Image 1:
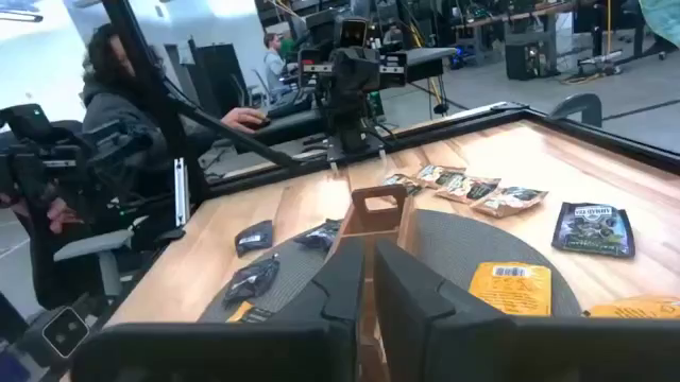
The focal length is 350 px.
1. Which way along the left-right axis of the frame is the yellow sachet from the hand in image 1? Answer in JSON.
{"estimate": "right"}
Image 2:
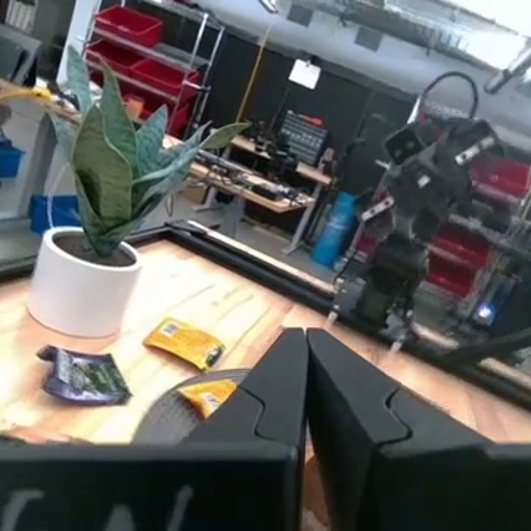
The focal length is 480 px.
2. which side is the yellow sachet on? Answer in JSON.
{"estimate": "left"}
